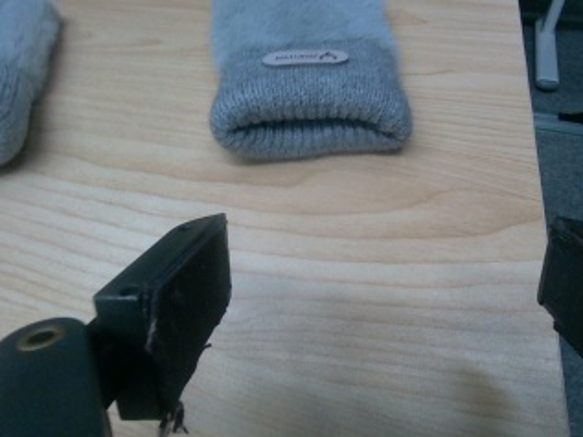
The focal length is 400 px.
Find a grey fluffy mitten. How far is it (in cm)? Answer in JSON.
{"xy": [6, 28], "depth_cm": 21.2}
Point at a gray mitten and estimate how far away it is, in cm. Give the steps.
Pixel: (311, 101)
Edge pixels: (221, 79), (398, 79)
Size in the image = 398 - 221 = 177 px
True size ≈ 7.6 cm
Distance from the camera = focal length · true size / size in the image = 400 · 7.6 / 177 = 17.2 cm
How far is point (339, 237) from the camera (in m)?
0.15
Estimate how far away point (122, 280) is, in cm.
6.4
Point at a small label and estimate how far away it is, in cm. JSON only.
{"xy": [287, 57], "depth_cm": 17.3}
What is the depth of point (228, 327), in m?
0.13
